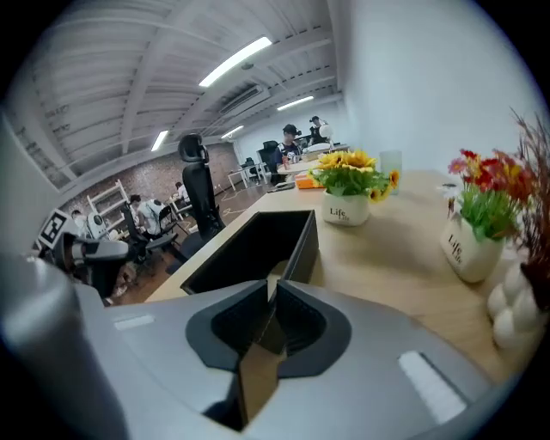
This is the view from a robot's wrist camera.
Question: What's the depth to the black box seen at x=257, y=245?
Answer: 25.2 cm

Question: Find the distance between the point at x=357, y=243 and the camera.
Answer: 24.1 cm

Question: camera to the point at x=363, y=192 distance pls
Answer: 24.6 cm

Question: Which one is closer to the lens, the point at x=203, y=105 or the point at x=329, y=271, in this image?
Answer: the point at x=329, y=271

Question: What distance separates the point at x=185, y=122 from the camera?
Answer: 290.8 cm

Question: The point at x=168, y=251 farther than the point at x=377, y=229 by?
Answer: 40.8 cm

Question: Not the pixel distance, the real one: how far is the point at x=203, y=105 from the black box seen at x=257, y=245?
Answer: 419.3 cm

